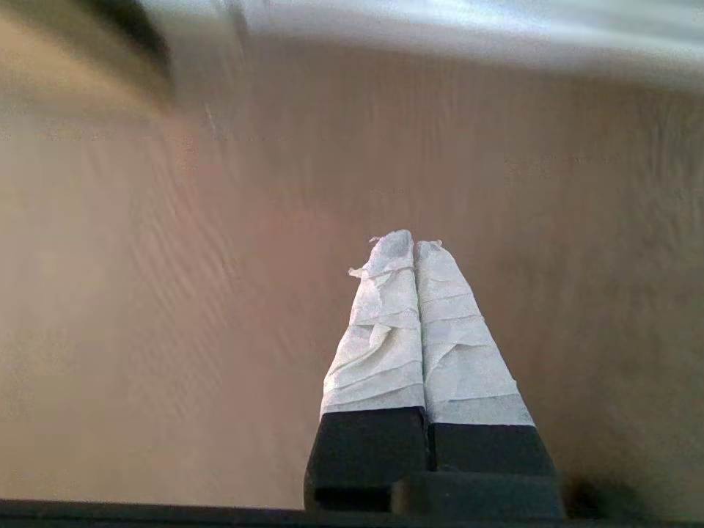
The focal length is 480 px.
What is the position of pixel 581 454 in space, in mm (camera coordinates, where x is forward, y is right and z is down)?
(631, 313, 260)

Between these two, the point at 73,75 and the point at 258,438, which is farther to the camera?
the point at 258,438

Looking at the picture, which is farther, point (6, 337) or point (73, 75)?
point (6, 337)

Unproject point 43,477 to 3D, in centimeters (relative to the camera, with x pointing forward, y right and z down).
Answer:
(63.4, -41.0, 28.4)

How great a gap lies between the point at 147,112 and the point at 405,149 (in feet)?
1.055

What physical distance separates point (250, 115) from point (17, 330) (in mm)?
408

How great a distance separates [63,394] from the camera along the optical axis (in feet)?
2.047

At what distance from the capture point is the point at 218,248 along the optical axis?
1.996 ft

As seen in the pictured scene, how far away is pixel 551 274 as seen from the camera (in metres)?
0.612

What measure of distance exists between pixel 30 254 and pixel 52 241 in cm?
3.3

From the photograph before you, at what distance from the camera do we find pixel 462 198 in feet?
1.983

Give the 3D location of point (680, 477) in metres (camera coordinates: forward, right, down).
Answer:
(0.634, 0.456, 0.297)

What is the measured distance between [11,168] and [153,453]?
1.333 ft

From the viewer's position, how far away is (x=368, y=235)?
0.607 meters

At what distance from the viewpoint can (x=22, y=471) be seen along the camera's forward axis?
0.634 m

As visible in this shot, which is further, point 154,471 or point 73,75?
point 154,471

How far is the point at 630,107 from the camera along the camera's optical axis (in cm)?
59.6

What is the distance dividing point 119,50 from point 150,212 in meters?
0.208

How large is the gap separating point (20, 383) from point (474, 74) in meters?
0.707

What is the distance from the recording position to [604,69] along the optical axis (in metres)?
0.580

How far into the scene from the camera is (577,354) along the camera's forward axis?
2.034 feet
